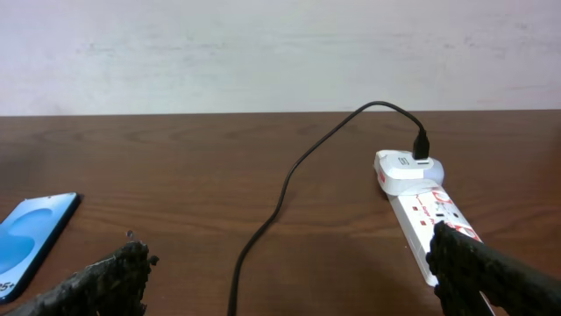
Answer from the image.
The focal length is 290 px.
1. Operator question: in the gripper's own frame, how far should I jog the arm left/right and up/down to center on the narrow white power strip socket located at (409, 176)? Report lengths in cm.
Move the gripper 14.7 centimetres to the right and 8.2 centimetres down.
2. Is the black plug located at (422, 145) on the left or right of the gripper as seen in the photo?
Pretty sure it's right.
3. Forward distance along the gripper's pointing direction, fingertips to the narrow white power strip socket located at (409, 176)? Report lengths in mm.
211 millimetres from the fingertips.
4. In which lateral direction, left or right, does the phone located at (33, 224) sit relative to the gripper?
That's left.
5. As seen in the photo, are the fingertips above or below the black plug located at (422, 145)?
In the photo, the fingertips are below the black plug located at (422, 145).
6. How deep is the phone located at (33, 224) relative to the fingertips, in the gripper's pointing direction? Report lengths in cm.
19.8 centimetres or so.
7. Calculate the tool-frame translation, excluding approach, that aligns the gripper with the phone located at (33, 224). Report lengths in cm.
Aligning the claw with the phone located at (33, 224) in the gripper frame takes 29.3 centimetres to the left and 14.2 centimetres down.
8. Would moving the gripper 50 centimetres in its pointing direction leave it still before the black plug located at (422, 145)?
No
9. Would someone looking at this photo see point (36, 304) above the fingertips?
No.
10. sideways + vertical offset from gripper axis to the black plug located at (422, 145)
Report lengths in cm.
In the gripper frame, pointing the fingers straight at the black plug located at (422, 145) calls for a shift of 16.4 centimetres to the right and 5.2 centimetres down.
